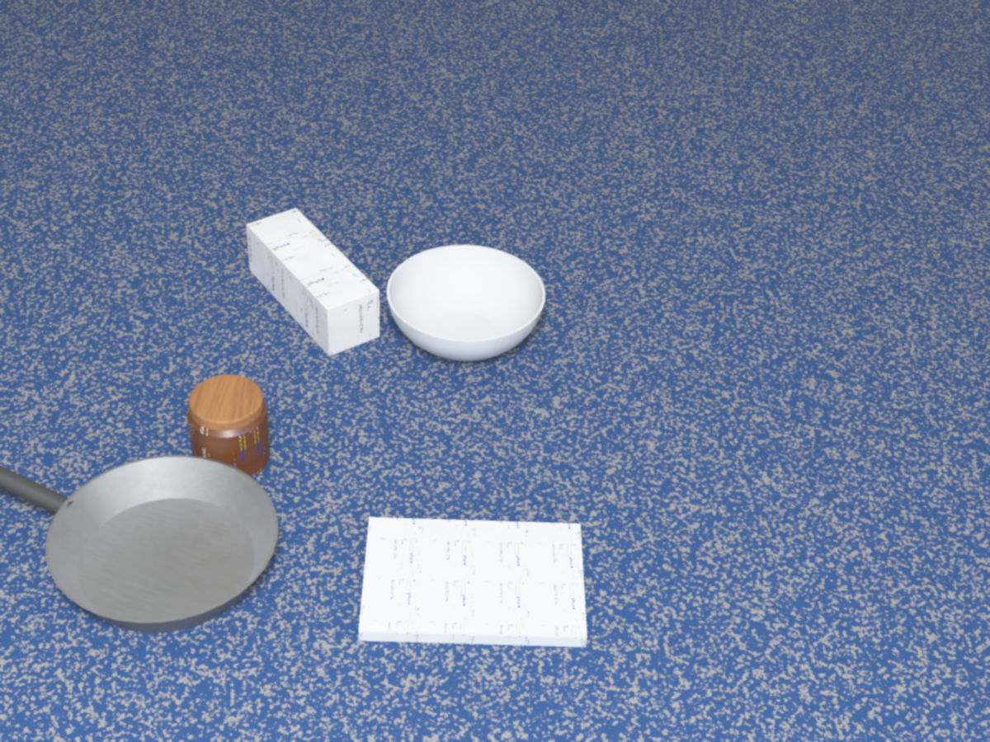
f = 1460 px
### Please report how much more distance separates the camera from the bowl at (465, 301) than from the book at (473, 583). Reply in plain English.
The bowl at (465, 301) is more remote from the camera than the book at (473, 583) by 0.38 meters.

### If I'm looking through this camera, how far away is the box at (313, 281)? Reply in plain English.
The range from the camera to the box at (313, 281) is 1.83 meters.

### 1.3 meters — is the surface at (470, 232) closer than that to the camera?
No.

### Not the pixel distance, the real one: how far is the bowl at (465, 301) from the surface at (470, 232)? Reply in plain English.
The straight-line distance between the bowl at (465, 301) and the surface at (470, 232) is 0.17 meters.

